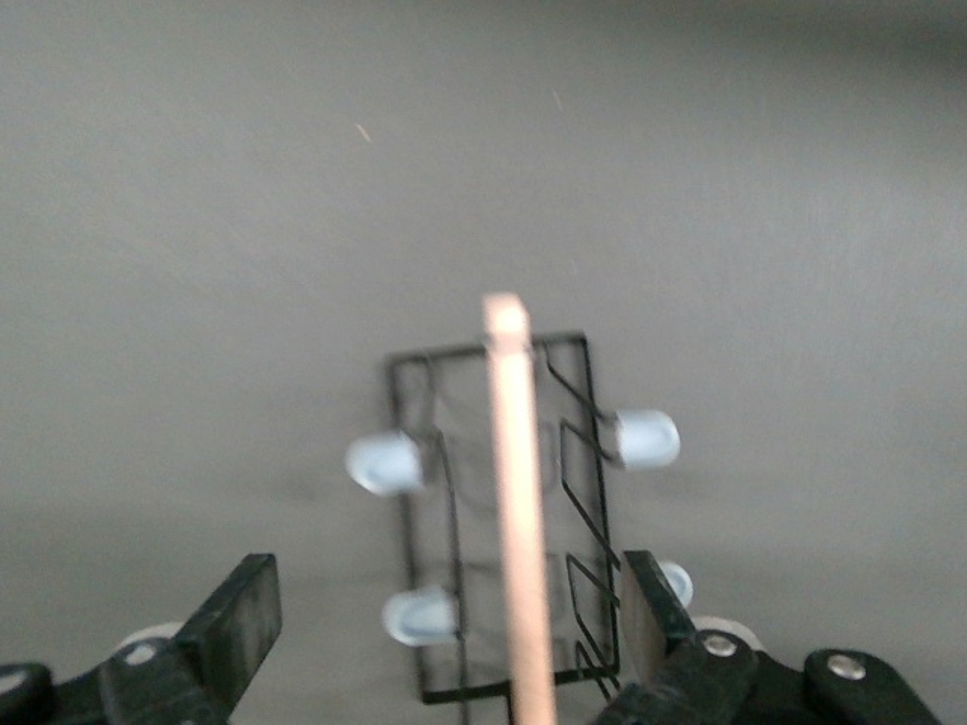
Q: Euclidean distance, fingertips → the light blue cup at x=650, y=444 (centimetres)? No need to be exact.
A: 26 centimeters from the fingertips.
